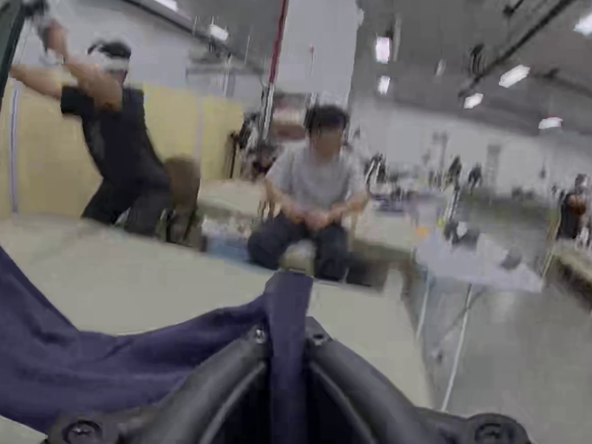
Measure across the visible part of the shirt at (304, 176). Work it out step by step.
True span ≈ 54.5 cm
Opposite edges: (271, 168), (363, 190)
Apparent span = sqrt((363 - 271)^2 + (190 - 168)^2) = 95 px
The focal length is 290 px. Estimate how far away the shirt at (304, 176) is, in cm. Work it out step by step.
Distance from the camera = focal length * true span / apparent span = 290 * 54.5 / 95 = 166.4 cm
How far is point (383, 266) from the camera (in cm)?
184.7
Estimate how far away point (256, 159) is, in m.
3.471
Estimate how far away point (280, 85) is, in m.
4.109
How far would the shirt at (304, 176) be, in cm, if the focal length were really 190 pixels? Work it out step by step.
Distance from the camera = focal length * true span / apparent span = 190 * 54.5 / 95 = 109.0 cm
